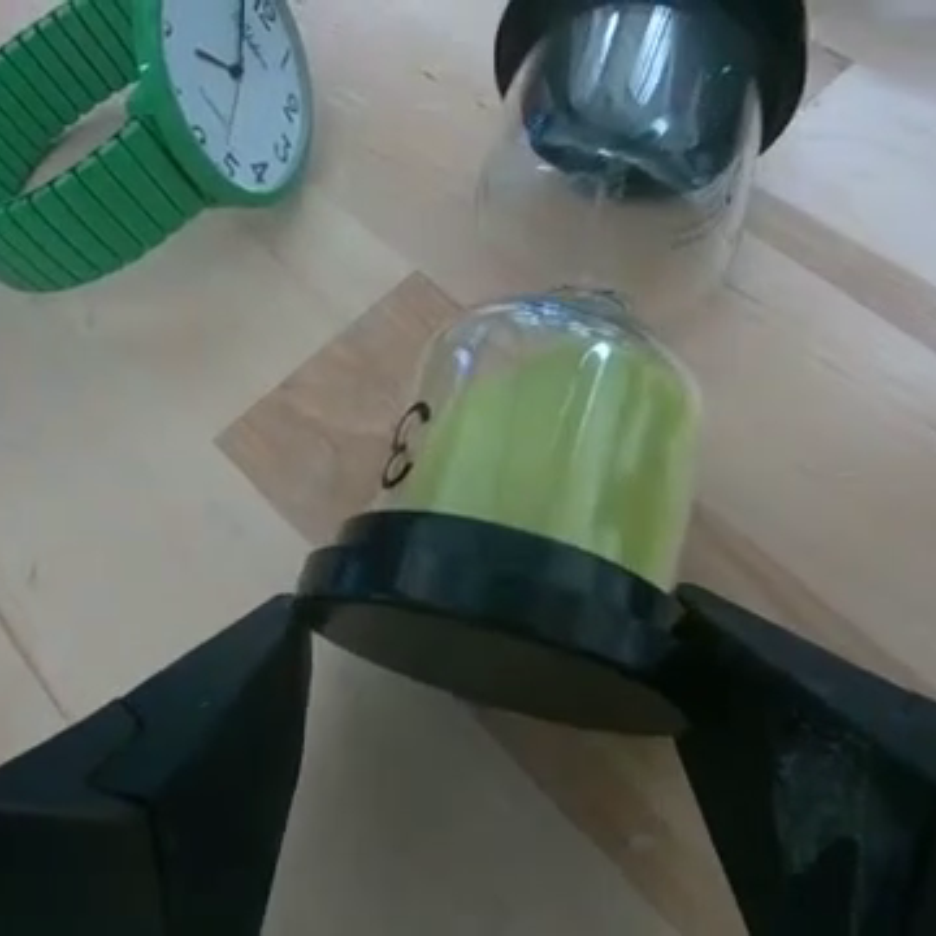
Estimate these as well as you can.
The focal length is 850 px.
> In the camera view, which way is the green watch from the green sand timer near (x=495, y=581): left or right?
left
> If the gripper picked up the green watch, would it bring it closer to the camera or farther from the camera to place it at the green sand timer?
closer
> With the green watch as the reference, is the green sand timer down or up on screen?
down
